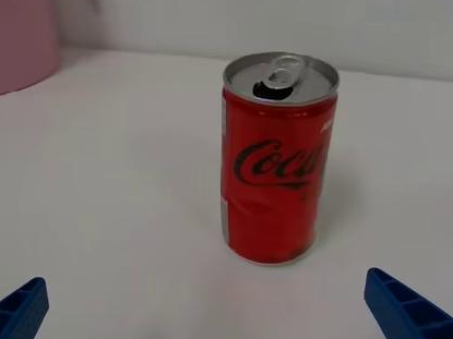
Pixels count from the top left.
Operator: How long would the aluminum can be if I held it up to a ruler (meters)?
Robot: 0.110 m
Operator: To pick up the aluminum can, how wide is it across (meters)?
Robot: 0.050 m
